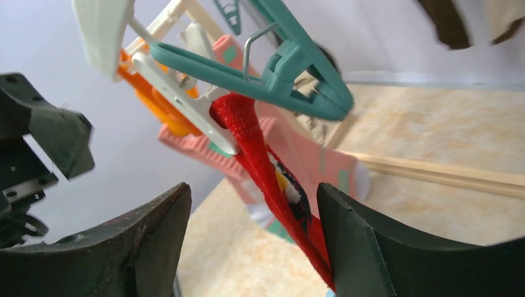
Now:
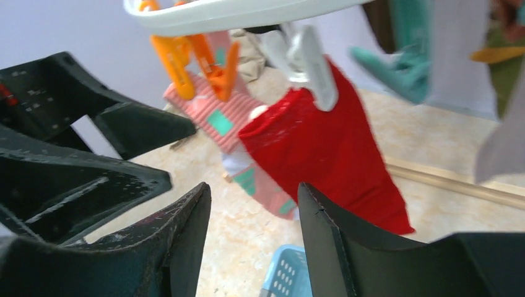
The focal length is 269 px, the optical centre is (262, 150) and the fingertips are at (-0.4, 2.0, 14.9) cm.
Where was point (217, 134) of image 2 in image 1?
[223, 158]
